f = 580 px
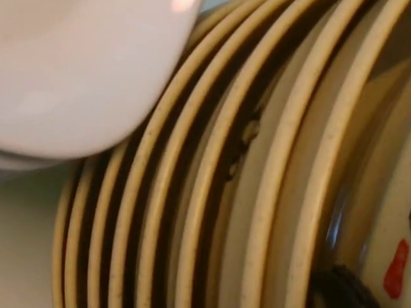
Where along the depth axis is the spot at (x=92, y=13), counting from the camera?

156 millimeters

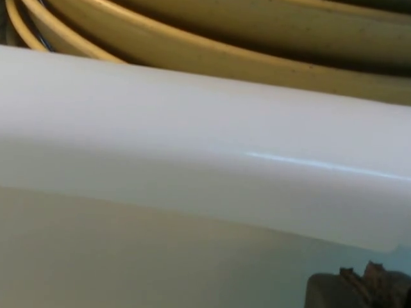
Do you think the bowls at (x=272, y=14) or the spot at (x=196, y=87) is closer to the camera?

The spot at (x=196, y=87)

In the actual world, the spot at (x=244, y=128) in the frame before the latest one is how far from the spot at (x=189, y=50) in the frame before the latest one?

40 millimeters

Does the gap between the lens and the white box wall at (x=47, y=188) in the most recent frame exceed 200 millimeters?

No

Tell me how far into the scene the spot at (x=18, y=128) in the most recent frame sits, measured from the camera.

113 millimeters

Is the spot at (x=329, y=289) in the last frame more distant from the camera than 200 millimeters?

No

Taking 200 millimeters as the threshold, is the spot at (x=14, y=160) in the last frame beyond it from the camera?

No

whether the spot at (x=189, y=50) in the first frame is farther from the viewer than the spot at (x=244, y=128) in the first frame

Yes

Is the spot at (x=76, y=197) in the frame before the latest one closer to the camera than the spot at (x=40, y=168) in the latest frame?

No

